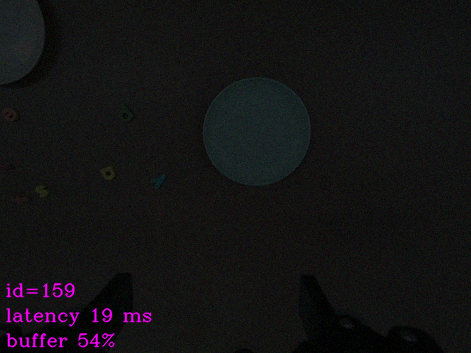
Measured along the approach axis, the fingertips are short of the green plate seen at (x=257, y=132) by 0.394 meters.
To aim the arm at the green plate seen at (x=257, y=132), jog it 0.052 meters to the right and 0.102 meters up.
